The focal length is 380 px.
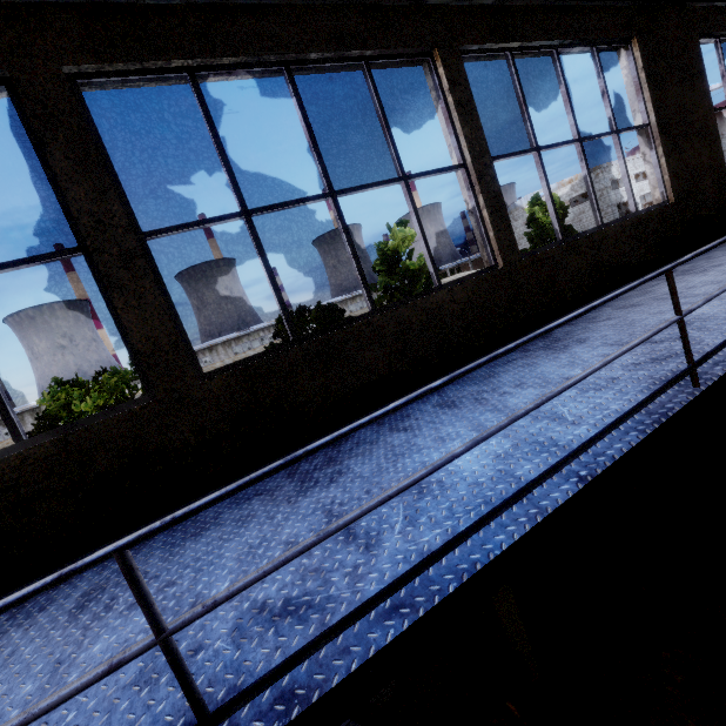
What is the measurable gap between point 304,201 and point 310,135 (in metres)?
0.68

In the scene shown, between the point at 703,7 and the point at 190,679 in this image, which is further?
the point at 703,7

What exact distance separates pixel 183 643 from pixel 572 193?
5375cm

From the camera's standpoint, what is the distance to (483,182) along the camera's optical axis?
4.62 m

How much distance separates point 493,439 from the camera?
2.27m

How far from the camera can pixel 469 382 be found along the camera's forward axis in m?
3.66

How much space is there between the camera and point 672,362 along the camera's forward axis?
2.41 meters

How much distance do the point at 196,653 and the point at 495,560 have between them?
1187 mm

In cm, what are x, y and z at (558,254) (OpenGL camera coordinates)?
(268, 148, -512)

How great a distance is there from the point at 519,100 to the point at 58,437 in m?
6.40

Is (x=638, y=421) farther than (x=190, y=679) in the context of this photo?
Yes

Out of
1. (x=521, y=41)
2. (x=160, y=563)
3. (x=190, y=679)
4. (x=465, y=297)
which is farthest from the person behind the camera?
(x=521, y=41)

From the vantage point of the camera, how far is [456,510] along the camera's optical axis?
5.63 feet

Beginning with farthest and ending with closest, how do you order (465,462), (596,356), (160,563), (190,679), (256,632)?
(596,356) > (160,563) > (465,462) > (256,632) > (190,679)

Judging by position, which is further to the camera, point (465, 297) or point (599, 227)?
point (599, 227)

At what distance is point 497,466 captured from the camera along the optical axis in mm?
1953

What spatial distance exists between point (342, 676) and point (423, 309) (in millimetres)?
3537

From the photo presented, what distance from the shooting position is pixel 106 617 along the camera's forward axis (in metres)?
1.92

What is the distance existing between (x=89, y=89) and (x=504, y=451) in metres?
4.37

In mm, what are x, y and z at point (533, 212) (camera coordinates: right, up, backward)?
(13642, 11993, -29881)

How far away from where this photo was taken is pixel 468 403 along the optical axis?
10.1 ft

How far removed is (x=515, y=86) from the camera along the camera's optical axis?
5.04 metres

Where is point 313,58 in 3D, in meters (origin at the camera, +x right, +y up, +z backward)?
(-0.50, 3.09, -3.85)
